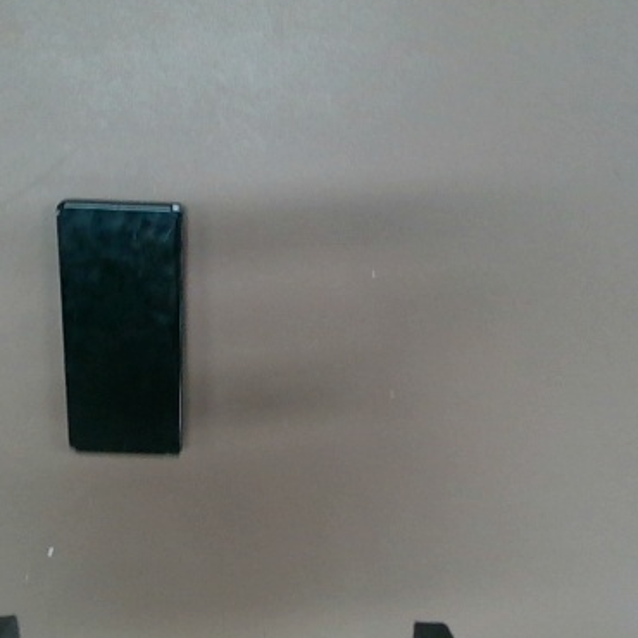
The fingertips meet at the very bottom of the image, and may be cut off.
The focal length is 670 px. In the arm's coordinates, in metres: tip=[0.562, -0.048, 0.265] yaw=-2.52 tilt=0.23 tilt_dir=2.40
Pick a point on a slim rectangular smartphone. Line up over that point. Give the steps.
Slim rectangular smartphone: at (118, 245)
Where the gripper would land: (223, 346)
Offset right in the image ≈ -0.059 m
Offset up in the image ≈ 0.064 m
Image right, in the arm's axes = (cos(yaw), sin(yaw)) = (cos(-2.52), sin(-2.52)) = (-0.813, -0.582)
Image up, in the arm's axes = (-sin(yaw), cos(yaw)) = (0.582, -0.813)
Move = offset right * image right + offset up * image up = -0.059 * (-0.813, -0.582) + 0.064 * (0.582, -0.813) = (0.085, -0.018) m
Target = tip + move = (0.562, -0.048) + (0.085, -0.018) = (0.647, -0.066) m
Distance to move = sqrt(0.085^2 + (-0.018)^2) = 0.087 m
Lined up already (within 0.02 m)? 0.087 >= 0.02, so no
